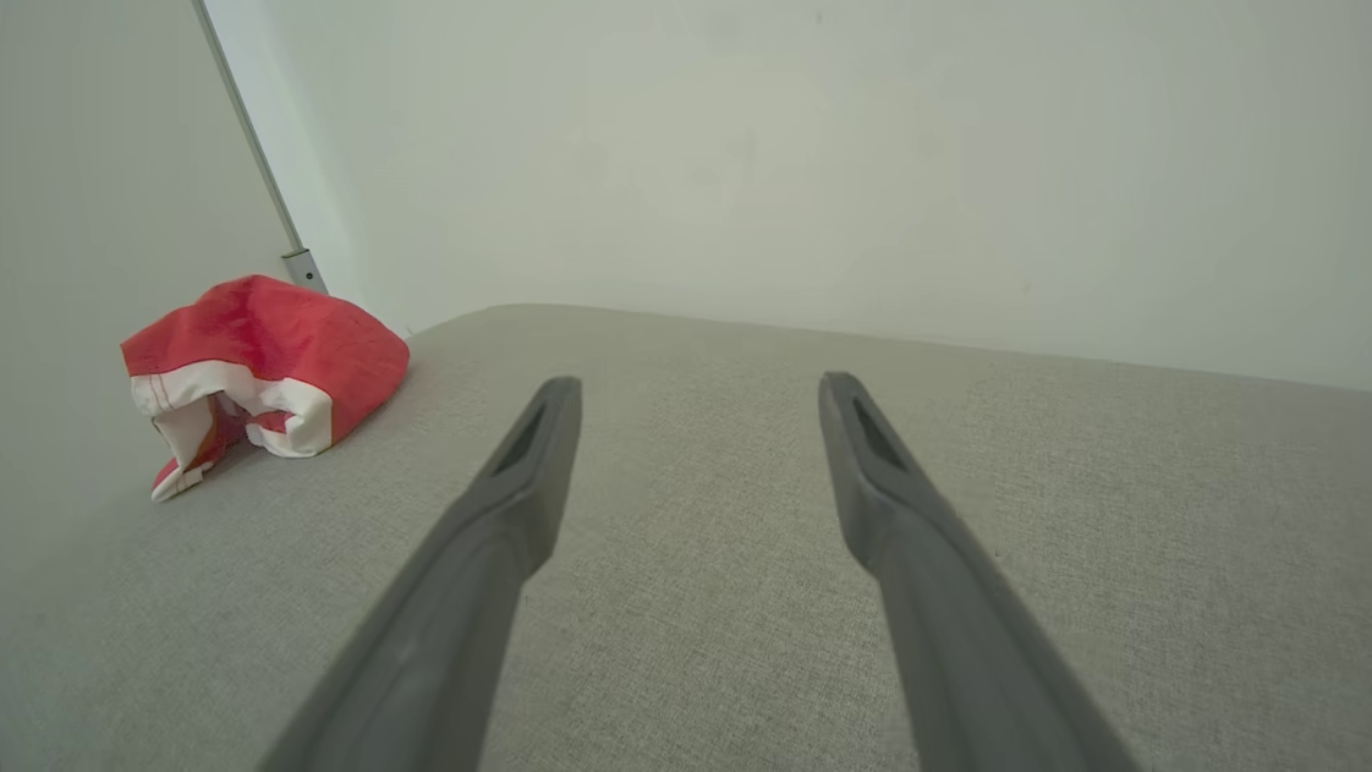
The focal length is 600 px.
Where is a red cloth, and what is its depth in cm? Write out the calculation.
Pixel: (267, 363)
Edge pixels: (237, 279), (289, 455)
Span in pixels = √((289 - 237)² + (455 - 279)²) = 184 px
Real span ≈ 13.7 cm
Distance = focal length · real span / span in pixels = 600 · 13.7 / 184 = 44.7 cm
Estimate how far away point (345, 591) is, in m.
0.302
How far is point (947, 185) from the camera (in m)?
0.539
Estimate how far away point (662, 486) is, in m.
0.321
